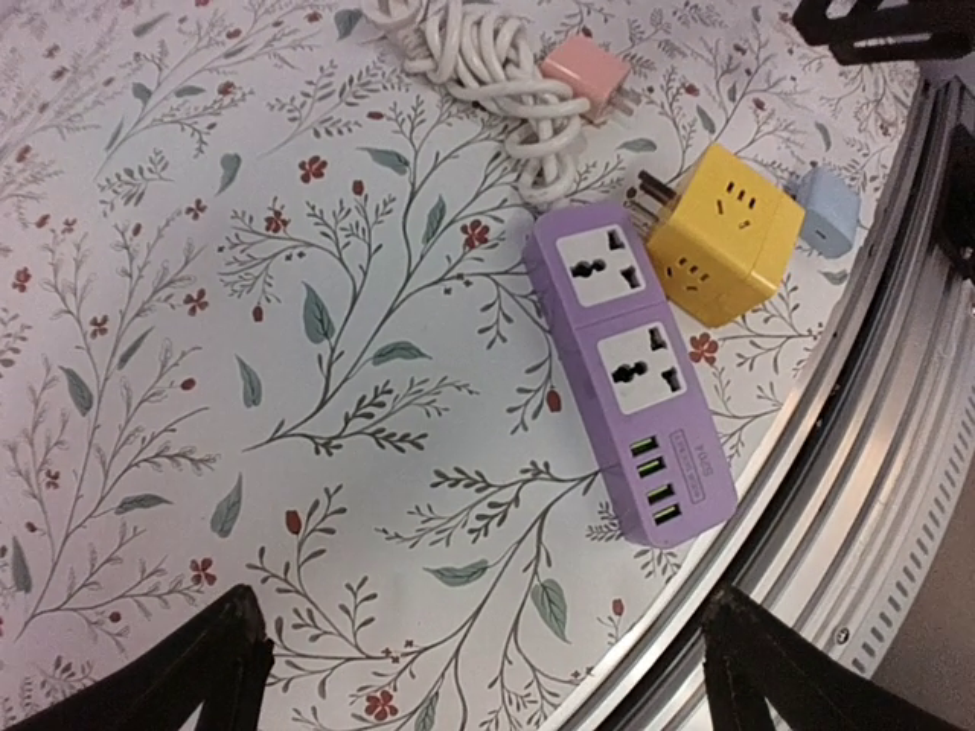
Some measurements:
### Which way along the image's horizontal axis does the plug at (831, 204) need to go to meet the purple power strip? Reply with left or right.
Left.

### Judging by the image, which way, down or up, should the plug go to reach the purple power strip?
Down.

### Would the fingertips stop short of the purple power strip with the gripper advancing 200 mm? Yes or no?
No.

